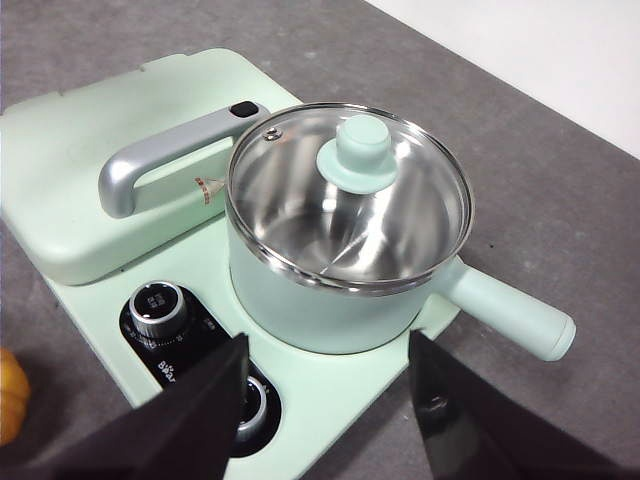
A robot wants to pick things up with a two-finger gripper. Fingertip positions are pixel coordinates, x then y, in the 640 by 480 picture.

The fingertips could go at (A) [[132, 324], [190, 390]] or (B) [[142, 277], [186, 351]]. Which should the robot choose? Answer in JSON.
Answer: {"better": "B", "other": "finger_hits_object"}

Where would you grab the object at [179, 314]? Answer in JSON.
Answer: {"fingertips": [[130, 282], [186, 352]]}

